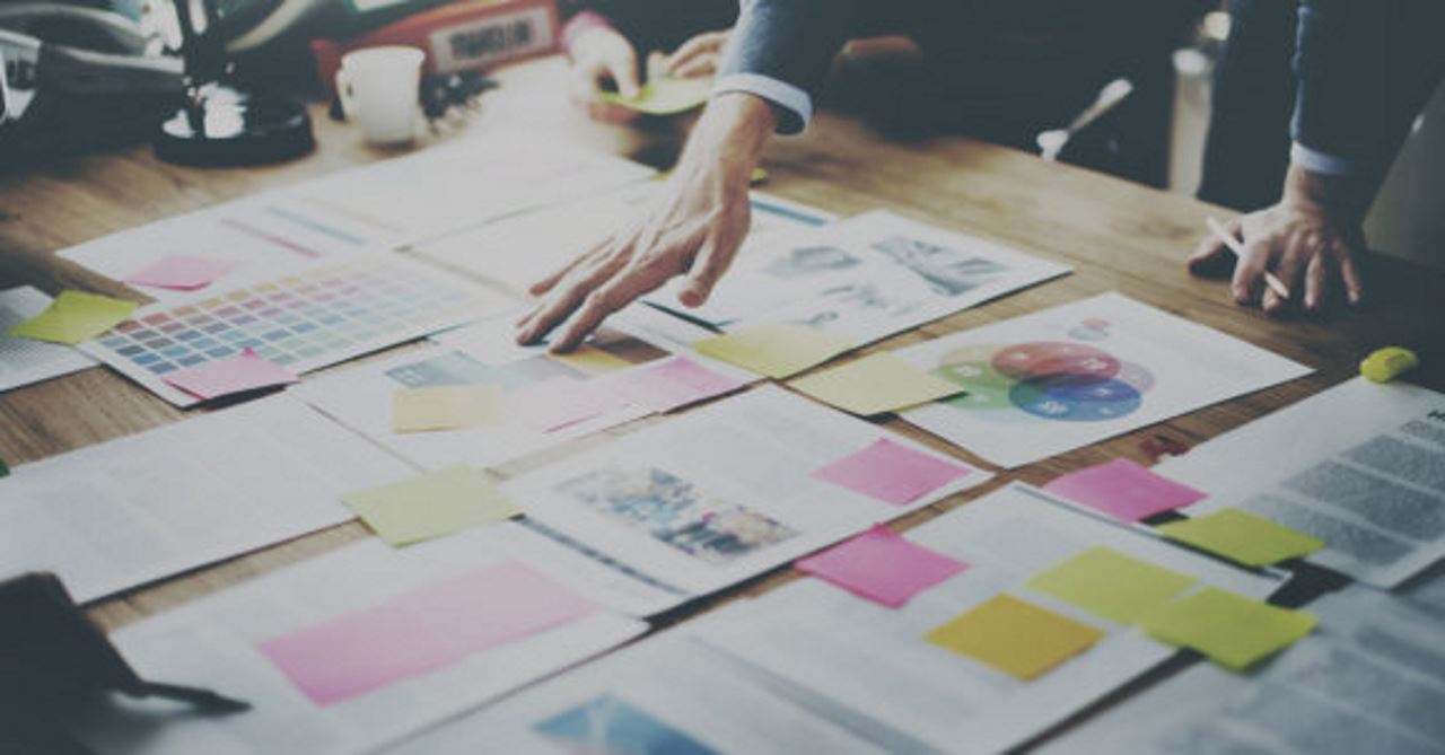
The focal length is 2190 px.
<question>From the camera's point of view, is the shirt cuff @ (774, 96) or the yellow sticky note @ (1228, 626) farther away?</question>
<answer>shirt cuff</answer>
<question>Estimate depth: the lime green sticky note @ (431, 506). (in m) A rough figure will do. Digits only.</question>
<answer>1.3</answer>
